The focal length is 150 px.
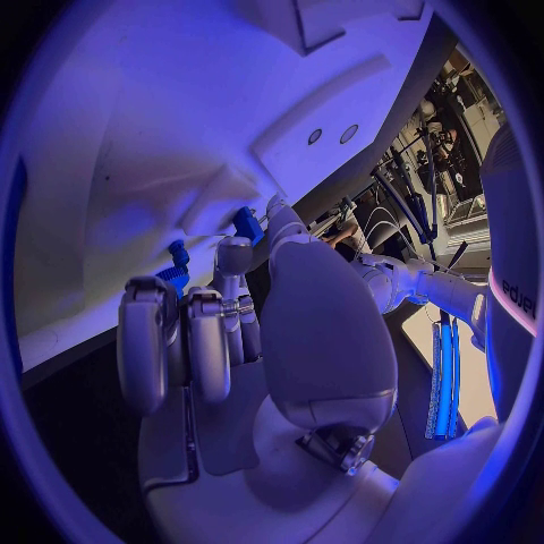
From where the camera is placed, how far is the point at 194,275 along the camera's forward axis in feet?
0.687

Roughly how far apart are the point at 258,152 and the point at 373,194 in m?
1.524

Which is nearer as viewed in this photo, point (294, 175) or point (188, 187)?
point (188, 187)

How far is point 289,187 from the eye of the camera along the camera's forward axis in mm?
150

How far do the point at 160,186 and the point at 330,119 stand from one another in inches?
4.40

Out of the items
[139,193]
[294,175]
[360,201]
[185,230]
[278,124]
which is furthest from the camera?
[360,201]

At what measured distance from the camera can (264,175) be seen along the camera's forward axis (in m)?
0.115

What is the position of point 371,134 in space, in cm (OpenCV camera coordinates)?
(13.4, -14.2, 13.9)

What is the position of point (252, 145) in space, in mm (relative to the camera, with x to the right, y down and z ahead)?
(-9, -61, 80)

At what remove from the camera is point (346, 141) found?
0.399 ft

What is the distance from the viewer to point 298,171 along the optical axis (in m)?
0.131

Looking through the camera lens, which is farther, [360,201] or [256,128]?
[360,201]

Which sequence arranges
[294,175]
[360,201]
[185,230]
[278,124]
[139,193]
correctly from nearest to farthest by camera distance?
[139,193], [278,124], [185,230], [294,175], [360,201]

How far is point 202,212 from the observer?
9.4 cm

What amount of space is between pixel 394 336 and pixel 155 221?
105.90 inches

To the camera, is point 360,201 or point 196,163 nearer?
point 196,163

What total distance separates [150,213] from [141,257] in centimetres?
4.0

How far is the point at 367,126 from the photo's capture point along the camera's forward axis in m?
0.114

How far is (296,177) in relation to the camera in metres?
0.138

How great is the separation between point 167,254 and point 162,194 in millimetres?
61

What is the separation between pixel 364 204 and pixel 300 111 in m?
1.475

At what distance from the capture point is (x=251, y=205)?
0.132m

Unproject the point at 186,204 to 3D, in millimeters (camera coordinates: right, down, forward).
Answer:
(-52, -34, 86)
